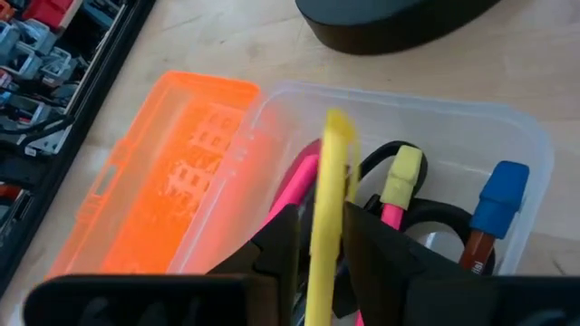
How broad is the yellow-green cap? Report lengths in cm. 1.1
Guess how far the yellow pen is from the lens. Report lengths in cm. 12.0
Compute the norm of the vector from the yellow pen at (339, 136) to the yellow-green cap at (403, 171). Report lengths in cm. 2.9
